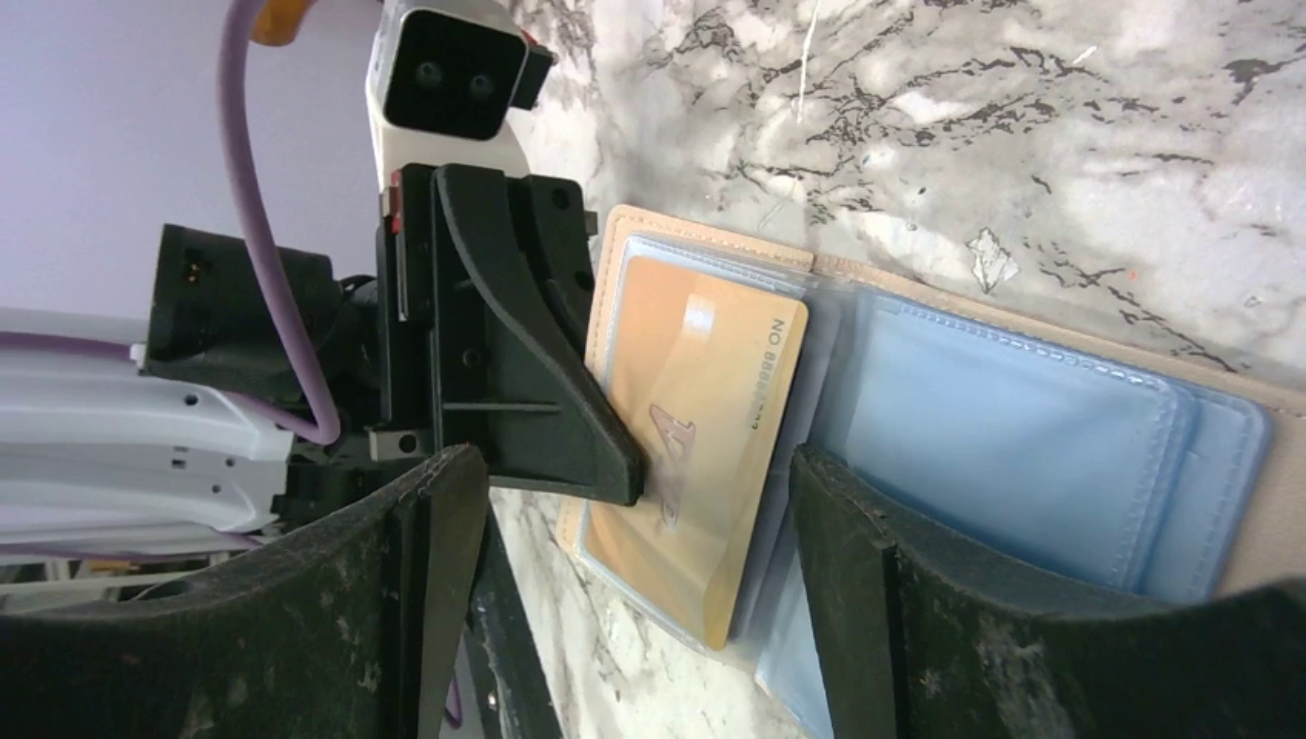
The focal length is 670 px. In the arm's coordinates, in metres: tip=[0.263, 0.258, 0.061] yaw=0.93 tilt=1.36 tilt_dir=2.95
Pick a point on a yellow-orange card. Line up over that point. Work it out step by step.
Yellow-orange card: pixel (695, 448)
Where the gripper would land: (706, 459)
Error right in the picture ≈ -0.001 m
Error up in the picture ≈ 0.003 m
Picture right, in the arm's axes = (cos(yaw), sin(yaw)) = (cos(0.93), sin(0.93)) = (0.598, 0.802)
Picture up, in the arm's axes = (-sin(yaw), cos(yaw)) = (-0.802, 0.598)
Move = error right * picture right + error up * picture up = -0.001 * (0.598, 0.802) + 0.003 * (-0.802, 0.598) = (-0.003, 0.001) m
New position = tip + move = (0.263, 0.258) + (-0.003, 0.001) = (0.260, 0.259) m
Distance to move = sqrt((-0.003)^2 + 0.001^2) = 0.003 m
Lined up already (within 0.02 m)? 0.003 < 0.02, so yes
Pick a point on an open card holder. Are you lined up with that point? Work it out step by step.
Open card holder: pixel (1231, 510)
Where the gripper would land: (706, 459)
Error right in the picture ≈ 0.090 m
Error up in the picture ≈ -0.012 m
Picture right, in the arm's axes = (cos(yaw), sin(yaw)) = (cos(0.93), sin(0.93)) = (0.598, 0.802)
Picture up, in the arm's axes = (-sin(yaw), cos(yaw)) = (-0.802, 0.598)
Move = error right * picture right + error up * picture up = 0.090 * (0.598, 0.802) + (-0.012) * (-0.802, 0.598) = (0.063, 0.065) m
New position = tip + move = (0.263, 0.258) + (0.063, 0.065) = (0.326, 0.323) m
Distance to move = sqrt(0.063^2 + 0.065^2) = 0.091 m
Lined up (within 0.02 m)? 0.091 >= 0.02, so no
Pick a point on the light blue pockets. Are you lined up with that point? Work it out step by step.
Light blue pockets: pixel (1001, 448)
Where the gripper would land: (706, 459)
Error right in the picture ≈ 0.063 m
Error up in the picture ≈ -0.002 m
Picture right, in the arm's axes = (cos(yaw), sin(yaw)) = (cos(0.93), sin(0.93)) = (0.598, 0.802)
Picture up, in the arm's axes = (-sin(yaw), cos(yaw)) = (-0.802, 0.598)
Move = error right * picture right + error up * picture up = 0.063 * (0.598, 0.802) + (-0.002) * (-0.802, 0.598) = (0.039, 0.049) m
New position = tip + move = (0.263, 0.258) + (0.039, 0.049) = (0.302, 0.307) m
Distance to move = sqrt(0.039^2 + 0.049^2) = 0.063 m
Lined up (within 0.02 m)? 0.063 >= 0.02, so no
